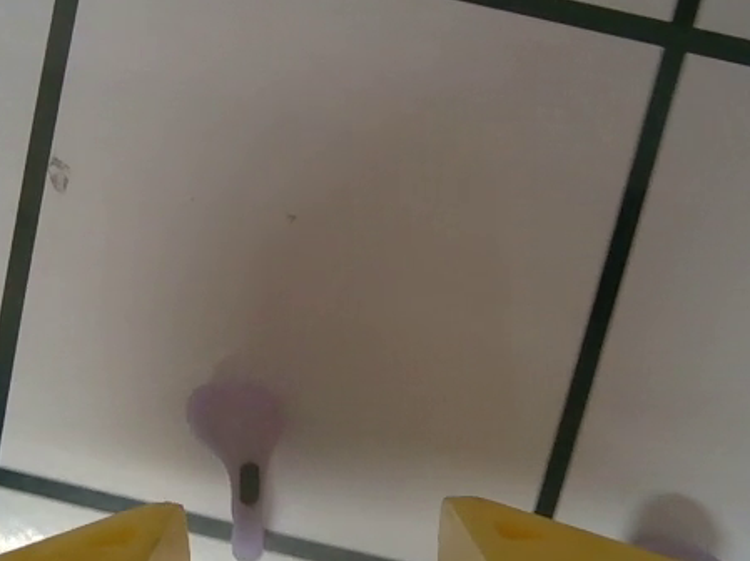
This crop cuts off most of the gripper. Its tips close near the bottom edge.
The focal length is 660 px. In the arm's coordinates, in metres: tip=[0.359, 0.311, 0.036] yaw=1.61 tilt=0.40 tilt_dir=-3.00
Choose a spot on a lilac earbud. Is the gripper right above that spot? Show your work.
Lilac earbud: pixel (234, 416)
Spot straight below the gripper: (317, 476)
Offset right in the image ≈ -0.015 m
Offset up in the image ≈ 0.012 m
Image right, in the arm's axes = (cos(yaw), sin(yaw)) = (cos(1.61), sin(1.61)) = (-0.039, 0.999)
Image up, in the arm's axes = (-sin(yaw), cos(yaw)) = (-0.999, -0.039)
Move = offset right · image right + offset up · image up = -0.015 · (-0.039, 0.999) + 0.012 · (-0.999, -0.039) = (-0.011, -0.015) m
Target = tip + move = (0.359, 0.311) + (-0.011, -0.015) = (0.348, 0.296) m
Length of the move = √((-0.011)² + (-0.015)²) = 0.019 m
Lined up (within 0.02 m)? 0.019 < 0.02, so yes
